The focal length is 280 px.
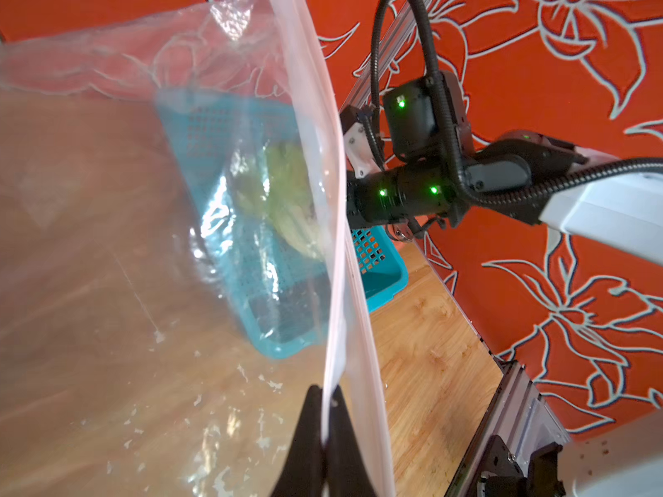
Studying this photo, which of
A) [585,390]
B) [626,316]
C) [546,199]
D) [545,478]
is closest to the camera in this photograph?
[546,199]

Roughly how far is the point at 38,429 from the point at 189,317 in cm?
14.1

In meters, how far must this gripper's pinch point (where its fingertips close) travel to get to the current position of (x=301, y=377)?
0.296

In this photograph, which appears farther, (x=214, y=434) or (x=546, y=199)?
(x=214, y=434)

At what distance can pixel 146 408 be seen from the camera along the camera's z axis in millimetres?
272

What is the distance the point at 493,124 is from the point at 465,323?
1.303 feet

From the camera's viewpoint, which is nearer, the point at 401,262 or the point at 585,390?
the point at 401,262

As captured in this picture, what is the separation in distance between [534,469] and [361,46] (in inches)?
31.04

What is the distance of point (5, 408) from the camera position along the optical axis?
22.5cm

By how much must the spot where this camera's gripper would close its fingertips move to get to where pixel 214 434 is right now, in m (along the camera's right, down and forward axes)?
(-0.120, 0.133, 0.195)

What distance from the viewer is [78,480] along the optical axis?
0.750ft

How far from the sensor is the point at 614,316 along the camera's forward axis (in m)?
0.527

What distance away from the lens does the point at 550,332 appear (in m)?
0.603

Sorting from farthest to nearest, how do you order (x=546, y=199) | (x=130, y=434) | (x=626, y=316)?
(x=626, y=316) > (x=130, y=434) > (x=546, y=199)

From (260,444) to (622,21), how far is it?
2.480 ft

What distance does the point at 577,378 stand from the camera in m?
0.590

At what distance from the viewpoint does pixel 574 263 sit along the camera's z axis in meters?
0.547

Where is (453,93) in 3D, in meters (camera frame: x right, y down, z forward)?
(0.102, -0.122, 0.234)

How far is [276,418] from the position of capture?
0.330 meters

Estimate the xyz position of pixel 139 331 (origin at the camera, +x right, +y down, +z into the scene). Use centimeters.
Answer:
(-20.9, 8.4, 29.8)

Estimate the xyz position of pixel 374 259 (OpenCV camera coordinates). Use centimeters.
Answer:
(6.8, 1.6, 44.3)

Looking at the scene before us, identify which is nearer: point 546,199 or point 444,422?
point 546,199

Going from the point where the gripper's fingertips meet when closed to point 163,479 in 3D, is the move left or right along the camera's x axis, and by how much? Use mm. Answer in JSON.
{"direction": "left", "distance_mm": 152}

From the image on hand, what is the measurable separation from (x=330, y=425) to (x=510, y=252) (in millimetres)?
666

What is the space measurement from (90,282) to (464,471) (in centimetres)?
55.7

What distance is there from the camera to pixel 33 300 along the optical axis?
263mm

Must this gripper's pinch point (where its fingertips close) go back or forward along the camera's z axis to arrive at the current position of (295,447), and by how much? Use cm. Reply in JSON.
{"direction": "back", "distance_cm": 2.8}
